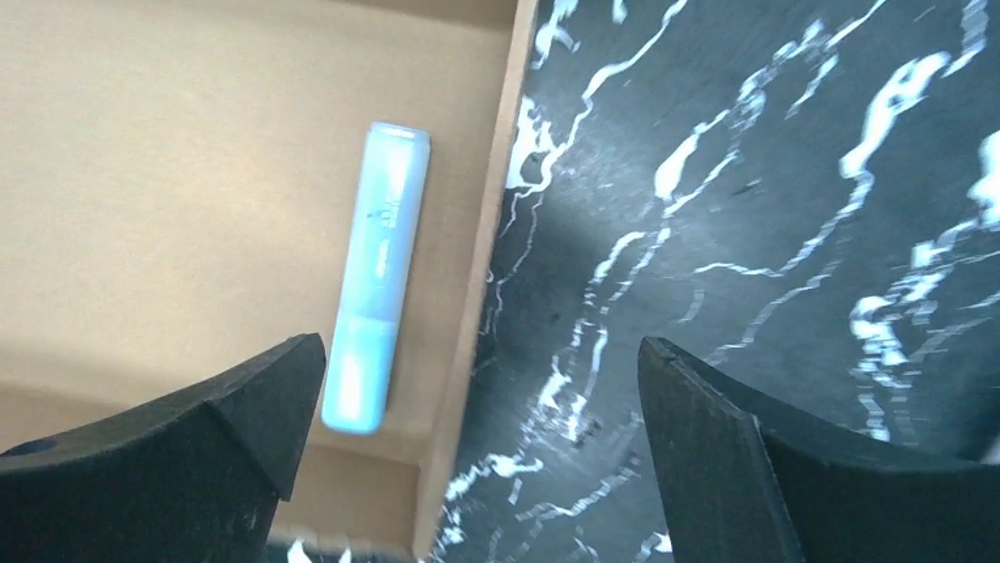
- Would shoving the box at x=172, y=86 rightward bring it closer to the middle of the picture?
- yes
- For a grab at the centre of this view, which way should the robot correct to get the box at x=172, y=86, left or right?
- left
